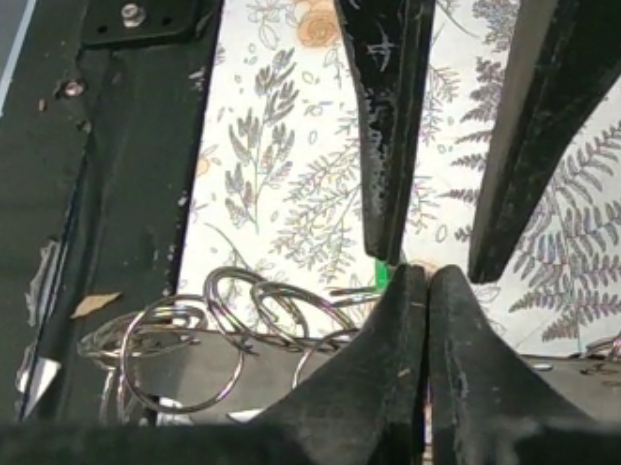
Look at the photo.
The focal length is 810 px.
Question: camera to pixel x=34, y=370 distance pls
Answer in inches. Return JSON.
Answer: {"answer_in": 16.0}

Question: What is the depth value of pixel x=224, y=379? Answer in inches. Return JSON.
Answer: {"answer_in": 14.8}

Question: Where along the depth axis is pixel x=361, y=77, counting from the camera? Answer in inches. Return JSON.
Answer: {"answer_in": 5.3}

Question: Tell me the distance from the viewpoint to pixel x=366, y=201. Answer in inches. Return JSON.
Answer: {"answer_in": 6.0}

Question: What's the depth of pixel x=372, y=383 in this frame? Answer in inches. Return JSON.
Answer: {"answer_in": 3.6}

